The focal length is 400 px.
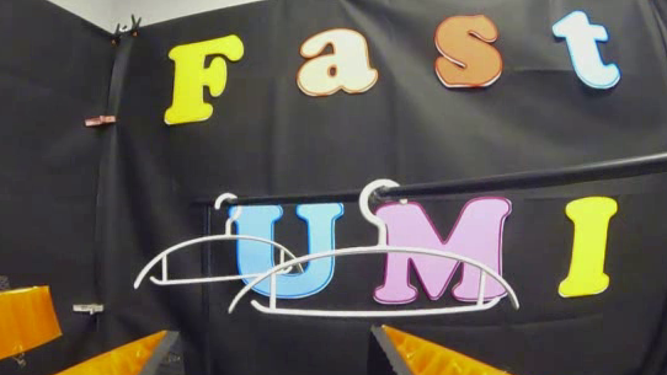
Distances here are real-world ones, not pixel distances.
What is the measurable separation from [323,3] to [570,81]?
769 mm

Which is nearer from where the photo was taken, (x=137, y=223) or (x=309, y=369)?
(x=309, y=369)

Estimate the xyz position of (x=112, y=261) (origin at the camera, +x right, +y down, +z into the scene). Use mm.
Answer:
(-655, 270, 1035)

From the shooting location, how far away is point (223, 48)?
1.101 meters

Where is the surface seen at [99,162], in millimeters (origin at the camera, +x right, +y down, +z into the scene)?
(-751, -79, 1101)

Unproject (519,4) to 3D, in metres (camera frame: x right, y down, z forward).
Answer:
(0.579, -0.587, 0.952)

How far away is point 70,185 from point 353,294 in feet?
2.915

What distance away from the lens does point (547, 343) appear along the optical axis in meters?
0.806

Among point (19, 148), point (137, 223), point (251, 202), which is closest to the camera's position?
point (251, 202)

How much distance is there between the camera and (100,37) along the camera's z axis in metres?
1.133

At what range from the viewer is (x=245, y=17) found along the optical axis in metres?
1.107

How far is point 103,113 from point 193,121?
370mm

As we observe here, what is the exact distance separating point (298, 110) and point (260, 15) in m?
0.398

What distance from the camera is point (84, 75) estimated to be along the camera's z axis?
3.503 ft

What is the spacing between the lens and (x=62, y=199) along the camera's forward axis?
37.52 inches

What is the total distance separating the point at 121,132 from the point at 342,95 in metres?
0.723

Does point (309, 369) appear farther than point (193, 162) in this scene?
No

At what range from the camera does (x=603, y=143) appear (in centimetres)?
85.7

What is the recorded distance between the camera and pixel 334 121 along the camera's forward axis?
100.9 centimetres

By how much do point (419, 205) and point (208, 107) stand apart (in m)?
0.668

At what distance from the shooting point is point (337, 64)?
3.380 ft

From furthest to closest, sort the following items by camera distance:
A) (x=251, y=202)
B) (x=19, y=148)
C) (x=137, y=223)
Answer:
1. (x=137, y=223)
2. (x=19, y=148)
3. (x=251, y=202)
